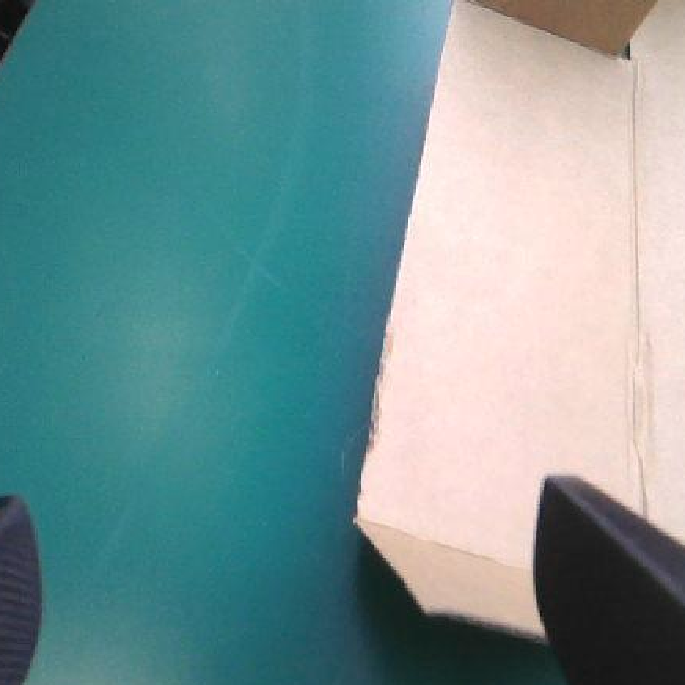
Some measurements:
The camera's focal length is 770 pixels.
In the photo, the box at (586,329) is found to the right of the gripper.
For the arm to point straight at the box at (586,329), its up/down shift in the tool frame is 3.7 cm down.
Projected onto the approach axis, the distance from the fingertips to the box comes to 19.6 cm.
